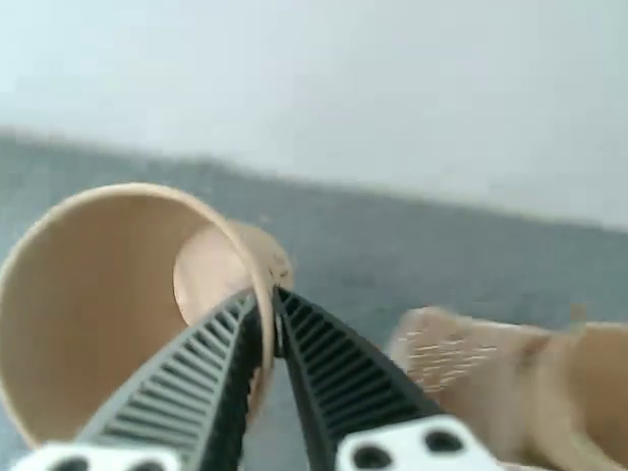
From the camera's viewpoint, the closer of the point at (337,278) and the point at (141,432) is the point at (141,432).
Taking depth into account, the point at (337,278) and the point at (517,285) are 7.3 in apart.
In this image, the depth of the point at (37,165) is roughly 19.0 in.
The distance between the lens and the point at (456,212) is 19.9 in.
